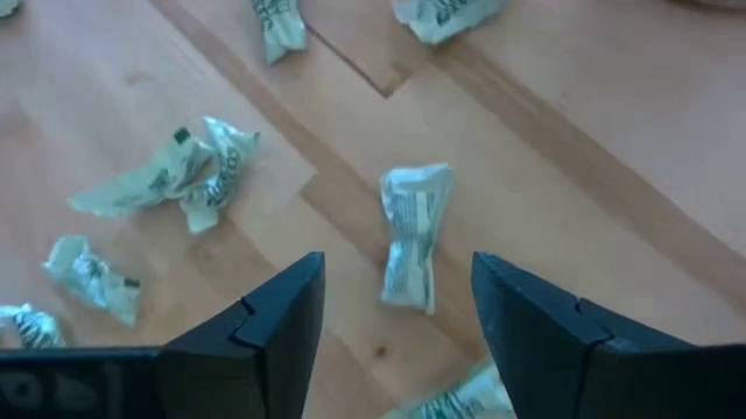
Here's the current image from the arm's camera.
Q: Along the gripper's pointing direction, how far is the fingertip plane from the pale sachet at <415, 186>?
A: 51 millimeters.
